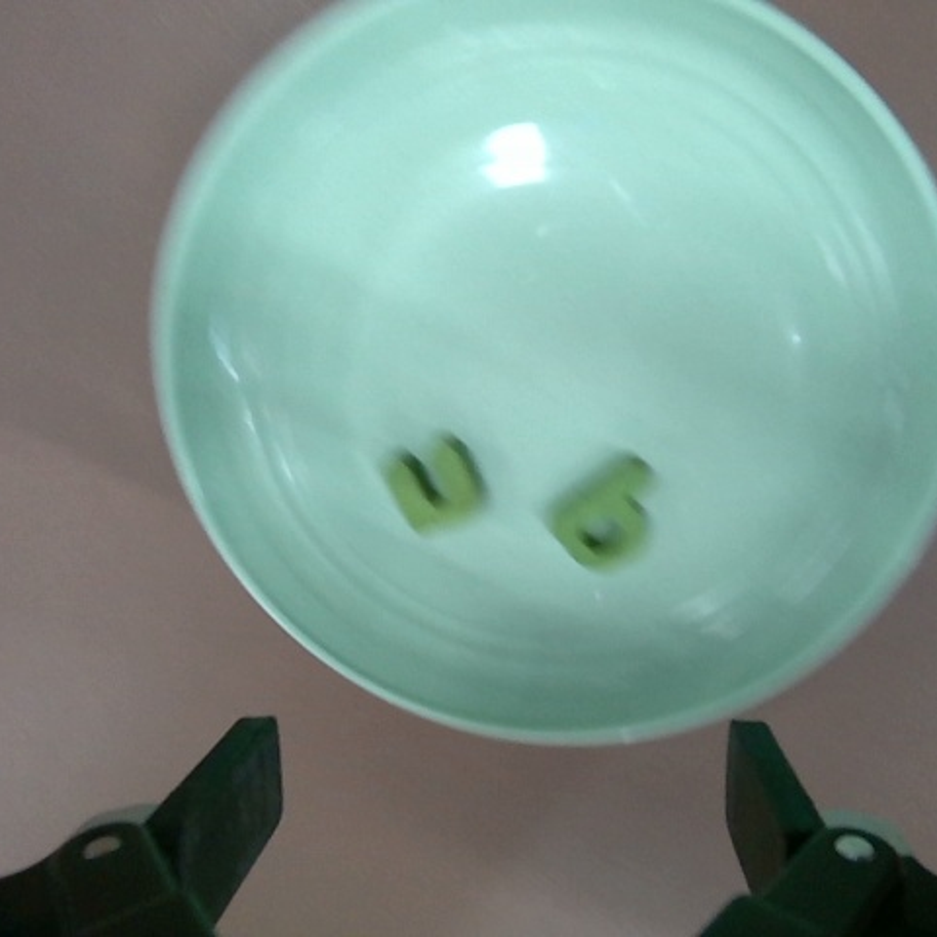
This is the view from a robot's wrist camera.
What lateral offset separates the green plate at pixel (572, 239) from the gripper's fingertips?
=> Right by 0.016 meters.
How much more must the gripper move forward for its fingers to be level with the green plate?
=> 0.039 meters.
